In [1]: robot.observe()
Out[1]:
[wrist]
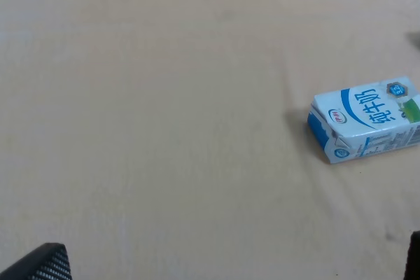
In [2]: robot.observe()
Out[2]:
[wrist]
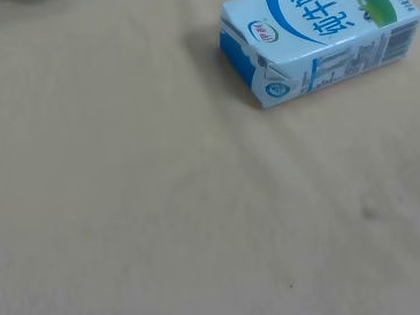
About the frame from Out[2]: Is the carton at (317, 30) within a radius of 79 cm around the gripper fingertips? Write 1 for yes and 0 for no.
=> 1
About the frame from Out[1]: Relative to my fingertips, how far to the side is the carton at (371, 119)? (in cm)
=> right by 14.3
